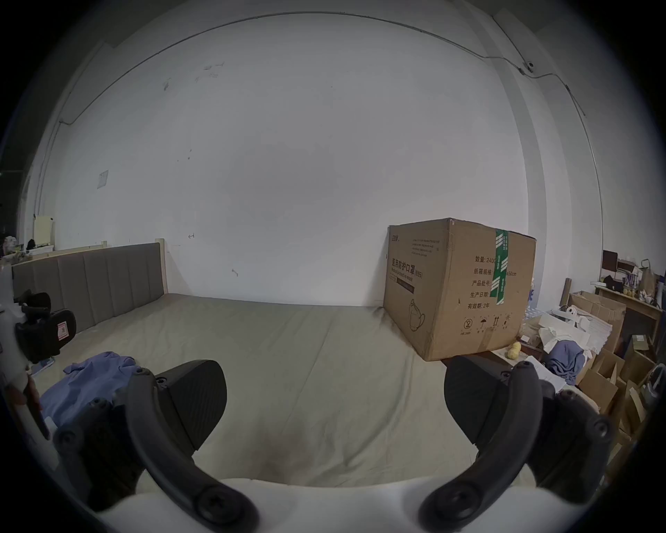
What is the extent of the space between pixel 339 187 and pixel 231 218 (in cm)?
67.0

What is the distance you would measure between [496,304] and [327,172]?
1.076m

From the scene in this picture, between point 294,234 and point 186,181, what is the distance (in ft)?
2.816

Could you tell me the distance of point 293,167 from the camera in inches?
41.51

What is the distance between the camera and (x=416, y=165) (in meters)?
1.082

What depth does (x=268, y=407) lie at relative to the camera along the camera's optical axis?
378mm

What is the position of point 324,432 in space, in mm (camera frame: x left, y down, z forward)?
(17, 351, 324)

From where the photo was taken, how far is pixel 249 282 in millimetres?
1138

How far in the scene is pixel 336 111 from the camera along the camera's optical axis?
1.004 m

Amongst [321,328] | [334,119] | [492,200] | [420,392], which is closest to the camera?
[420,392]

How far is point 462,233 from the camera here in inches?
21.10

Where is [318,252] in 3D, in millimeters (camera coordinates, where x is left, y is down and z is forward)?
(80, -86, 1140)

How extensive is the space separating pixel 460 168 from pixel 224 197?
1.588 m

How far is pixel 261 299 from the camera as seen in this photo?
1.157 metres

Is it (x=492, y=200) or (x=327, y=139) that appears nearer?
(x=327, y=139)

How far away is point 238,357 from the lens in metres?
0.564

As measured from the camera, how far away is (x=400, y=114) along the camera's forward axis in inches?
40.06

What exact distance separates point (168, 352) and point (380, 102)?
1.730 m

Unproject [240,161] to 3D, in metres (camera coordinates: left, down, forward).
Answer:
(0.571, -0.653, 1.023)

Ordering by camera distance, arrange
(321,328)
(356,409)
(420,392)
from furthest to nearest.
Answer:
(321,328) → (420,392) → (356,409)

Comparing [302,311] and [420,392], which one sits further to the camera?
[302,311]

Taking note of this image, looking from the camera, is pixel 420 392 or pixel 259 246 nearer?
pixel 420 392

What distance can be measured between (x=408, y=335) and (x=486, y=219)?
1111mm
